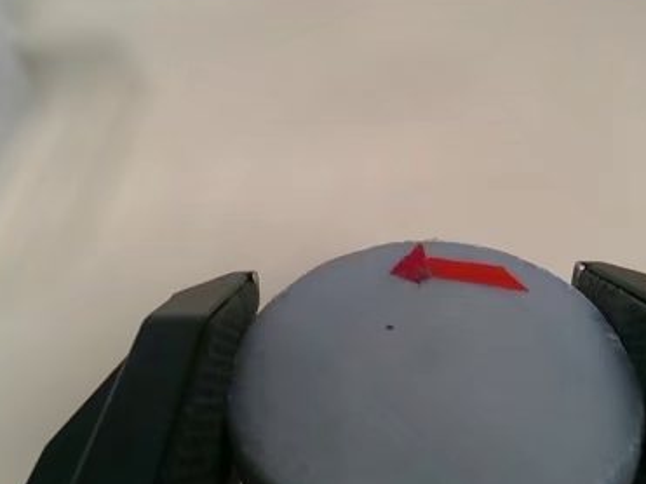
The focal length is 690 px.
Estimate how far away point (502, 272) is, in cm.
8.7
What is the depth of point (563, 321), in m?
0.08
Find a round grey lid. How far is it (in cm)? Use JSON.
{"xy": [436, 403], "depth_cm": 7.2}
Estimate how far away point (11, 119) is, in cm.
20.4
